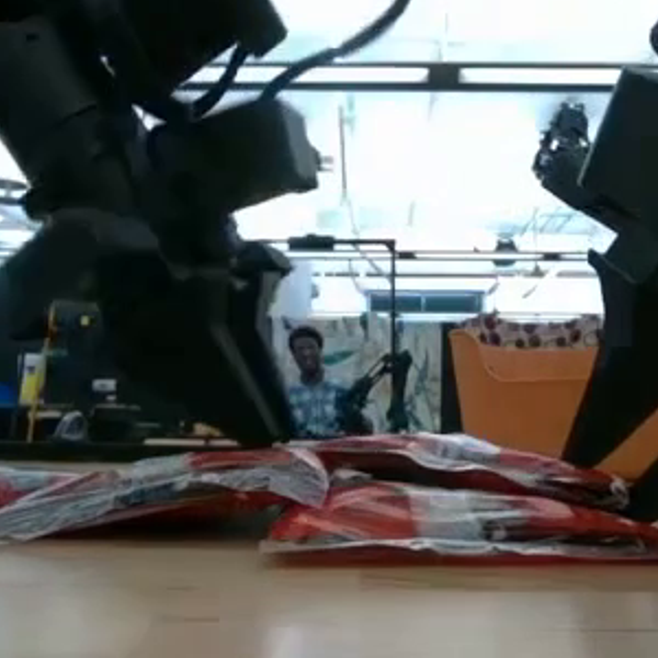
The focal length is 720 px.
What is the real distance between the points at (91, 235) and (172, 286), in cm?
4.7
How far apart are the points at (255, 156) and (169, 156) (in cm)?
3.5
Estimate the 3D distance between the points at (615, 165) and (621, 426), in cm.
11.2
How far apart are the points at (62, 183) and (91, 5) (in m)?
0.07
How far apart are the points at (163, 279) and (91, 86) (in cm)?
9.9
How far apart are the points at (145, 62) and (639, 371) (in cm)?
23.8
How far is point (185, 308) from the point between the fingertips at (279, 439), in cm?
7.1
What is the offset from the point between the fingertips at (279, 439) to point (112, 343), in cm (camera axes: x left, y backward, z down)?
5.7, 4.0, -4.1
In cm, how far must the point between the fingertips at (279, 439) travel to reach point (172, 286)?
8.4
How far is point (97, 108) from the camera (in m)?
0.29
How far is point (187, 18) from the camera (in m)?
0.29
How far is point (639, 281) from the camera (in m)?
0.23
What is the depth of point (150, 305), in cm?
26.1
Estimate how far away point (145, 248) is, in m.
0.23
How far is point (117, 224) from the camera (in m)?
0.22
